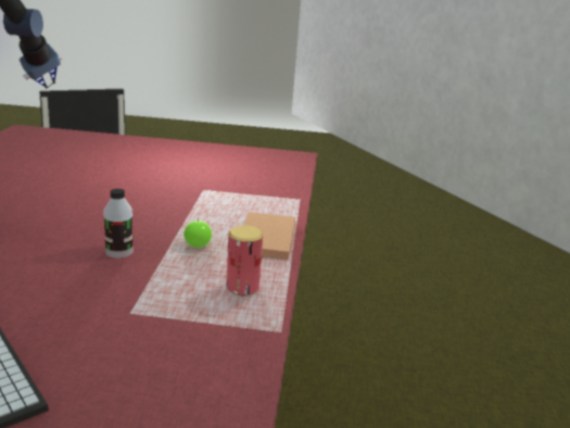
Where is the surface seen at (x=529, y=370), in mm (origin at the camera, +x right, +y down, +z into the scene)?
(983, 634, 2467)

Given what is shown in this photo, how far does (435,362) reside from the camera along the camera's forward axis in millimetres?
2460

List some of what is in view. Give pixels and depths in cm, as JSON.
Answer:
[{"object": "bottle", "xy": [118, 225], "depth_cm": 119.1}, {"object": "box", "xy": [274, 234], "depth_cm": 134.2}, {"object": "can", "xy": [243, 260], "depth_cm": 108.7}]

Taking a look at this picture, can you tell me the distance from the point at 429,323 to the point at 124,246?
6.109 ft

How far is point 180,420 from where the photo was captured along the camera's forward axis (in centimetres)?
80.3

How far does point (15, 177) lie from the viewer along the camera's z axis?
160.7 centimetres

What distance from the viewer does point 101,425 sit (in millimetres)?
780

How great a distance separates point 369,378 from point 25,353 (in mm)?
1654

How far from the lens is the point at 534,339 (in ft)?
8.81

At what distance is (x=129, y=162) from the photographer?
5.920 feet

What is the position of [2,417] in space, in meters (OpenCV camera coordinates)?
(-0.375, 0.271, 0.755)

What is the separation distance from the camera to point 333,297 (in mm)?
2870

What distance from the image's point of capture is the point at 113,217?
1183 millimetres
